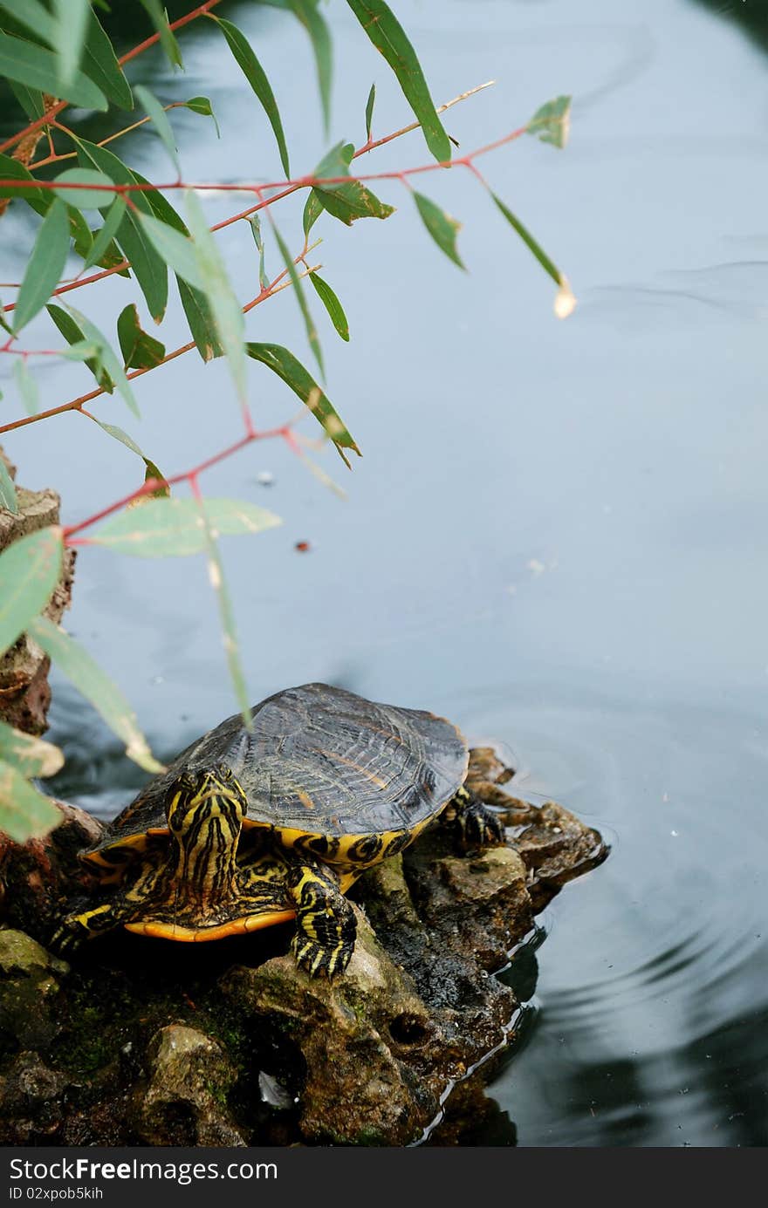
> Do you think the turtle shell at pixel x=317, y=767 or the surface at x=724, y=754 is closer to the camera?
turtle shell at pixel x=317, y=767
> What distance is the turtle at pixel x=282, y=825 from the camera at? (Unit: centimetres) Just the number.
88.3
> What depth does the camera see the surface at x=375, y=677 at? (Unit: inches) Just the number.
48.3
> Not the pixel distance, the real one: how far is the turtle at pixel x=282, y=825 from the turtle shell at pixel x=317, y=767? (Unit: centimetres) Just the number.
5.5
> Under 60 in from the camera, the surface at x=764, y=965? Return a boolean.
True
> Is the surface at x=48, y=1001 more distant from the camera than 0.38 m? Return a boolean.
True
